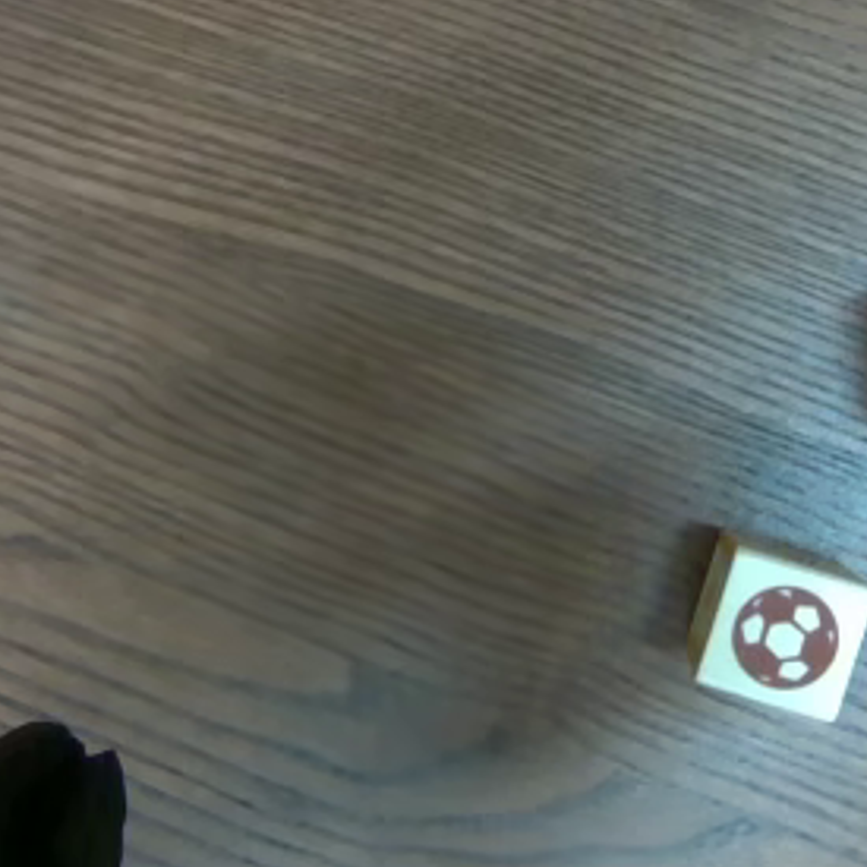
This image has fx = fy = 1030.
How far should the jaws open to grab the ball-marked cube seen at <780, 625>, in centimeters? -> approximately 3.3 cm
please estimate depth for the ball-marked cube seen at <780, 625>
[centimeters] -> approximately 21.1 cm
